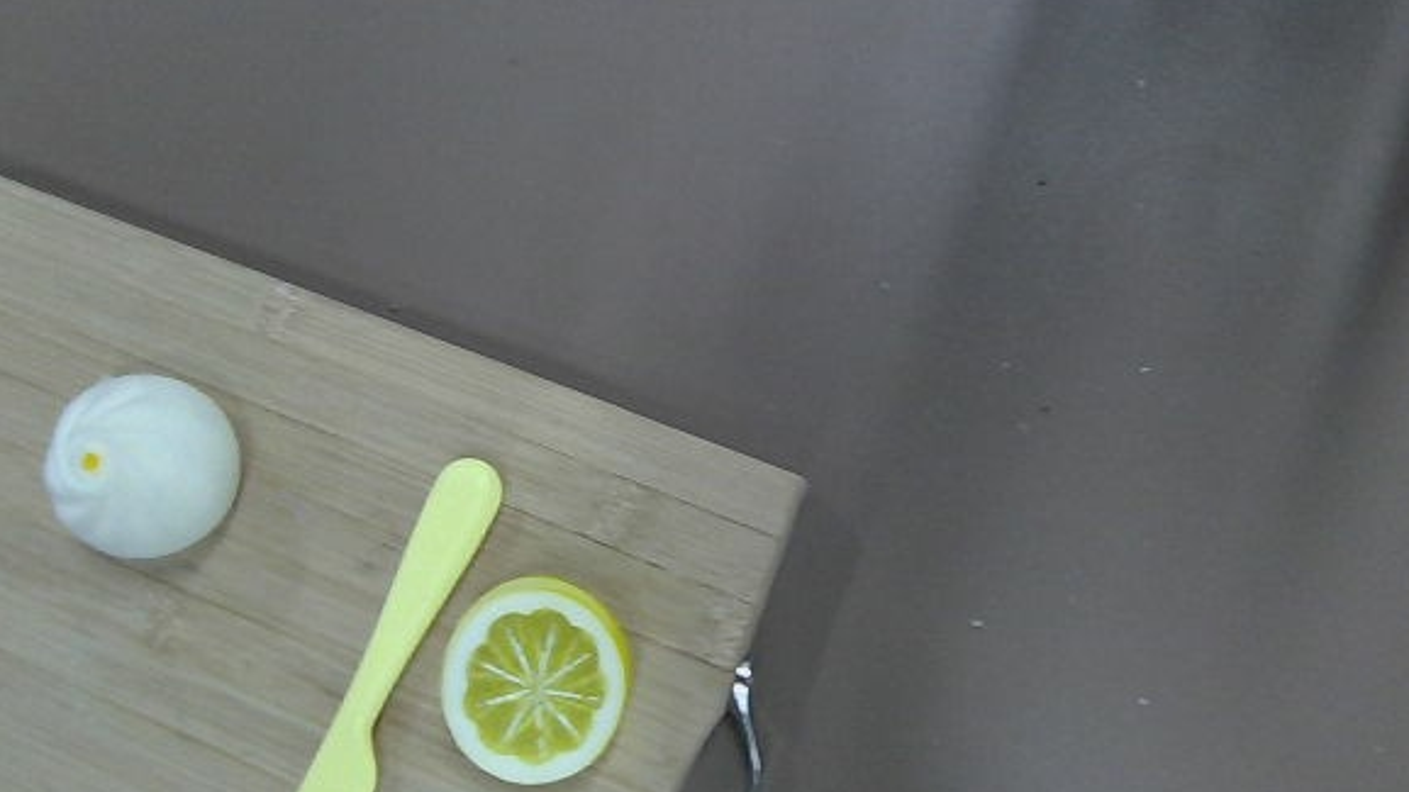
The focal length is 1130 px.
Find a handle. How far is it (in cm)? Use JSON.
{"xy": [466, 491], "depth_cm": 35.8}
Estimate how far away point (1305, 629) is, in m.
0.34
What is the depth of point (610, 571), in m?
0.36
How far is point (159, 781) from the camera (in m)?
0.38
